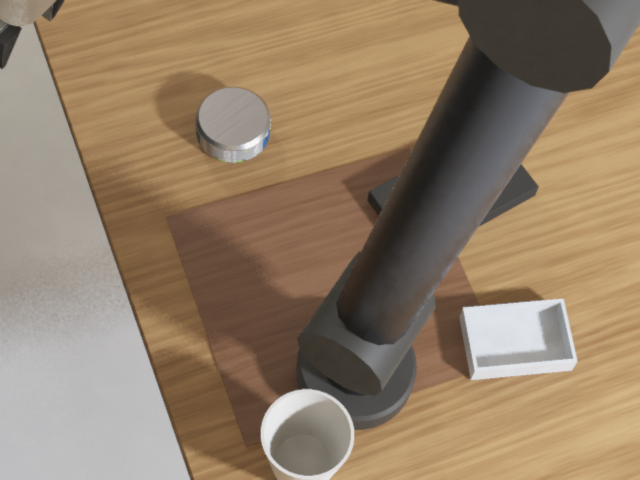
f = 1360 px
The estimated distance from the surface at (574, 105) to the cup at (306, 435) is 0.52 m.
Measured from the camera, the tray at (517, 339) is 1.46 m away.
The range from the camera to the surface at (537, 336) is 1.47 m.
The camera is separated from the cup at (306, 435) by 1.40 m.
